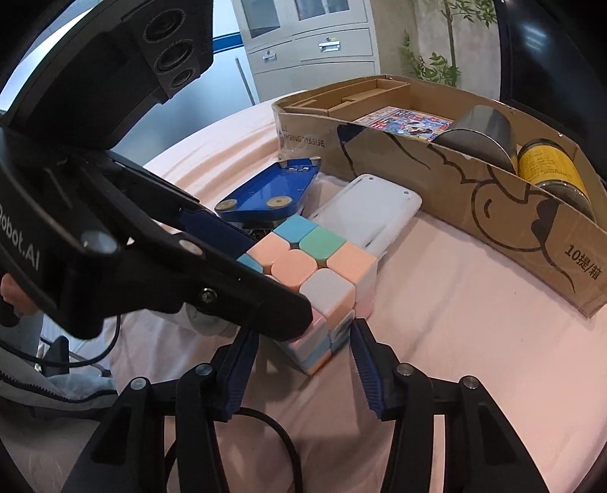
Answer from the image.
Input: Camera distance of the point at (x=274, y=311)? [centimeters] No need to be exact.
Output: ~8 centimeters
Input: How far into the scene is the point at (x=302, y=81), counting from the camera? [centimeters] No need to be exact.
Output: ~87 centimeters
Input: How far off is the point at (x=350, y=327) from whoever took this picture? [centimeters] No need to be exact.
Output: ~11 centimeters
